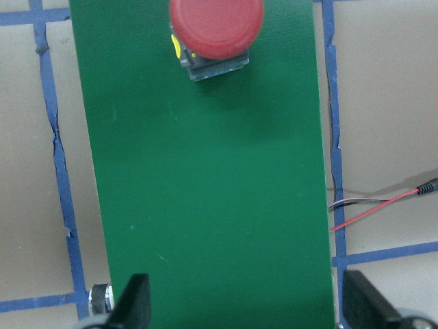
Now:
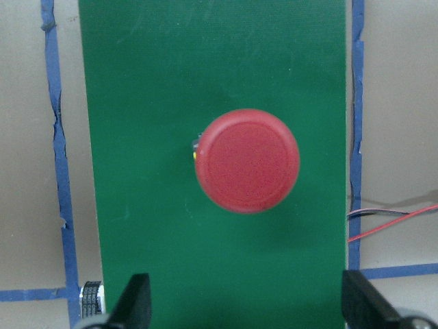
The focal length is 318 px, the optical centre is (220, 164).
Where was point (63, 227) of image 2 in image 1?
[68, 236]
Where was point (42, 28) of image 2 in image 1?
[36, 51]
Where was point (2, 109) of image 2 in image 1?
[3, 129]
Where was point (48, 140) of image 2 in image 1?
[48, 155]
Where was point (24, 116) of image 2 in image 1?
[24, 135]
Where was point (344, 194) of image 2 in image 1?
[324, 187]
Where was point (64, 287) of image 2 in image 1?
[72, 292]
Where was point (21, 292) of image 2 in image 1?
[31, 300]
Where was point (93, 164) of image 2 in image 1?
[95, 176]
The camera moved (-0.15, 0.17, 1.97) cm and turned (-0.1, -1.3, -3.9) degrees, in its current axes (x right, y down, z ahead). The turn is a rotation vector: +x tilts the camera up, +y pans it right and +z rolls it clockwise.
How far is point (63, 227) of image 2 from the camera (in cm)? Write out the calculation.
In image 1: (68, 236)
Lens distortion: small
With the camera's turn undone = (68, 236) rotated by (0.1, 1.3, 3.9) degrees = (72, 225)
Shift in x = 72 - 63 = 9 px, too small to triangulate
Estimated depth: about 25.9 cm
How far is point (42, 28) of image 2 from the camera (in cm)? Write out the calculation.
In image 1: (36, 51)
Lens distortion: small
With the camera's turn undone = (36, 51) rotated by (0.1, 1.3, 3.9) degrees = (53, 40)
Shift in y = 40 - 28 = 12 px
Pixels from centre = 40 - 164 = -124 px
Depth = (focal length * move down - pixels from centre * move ahead) / shift = (318 * 0.17 - (-124) * 1.97) / 12 = (54.06 - (-244.28)) / 12 = 298.34 / 12 = 24.9 cm
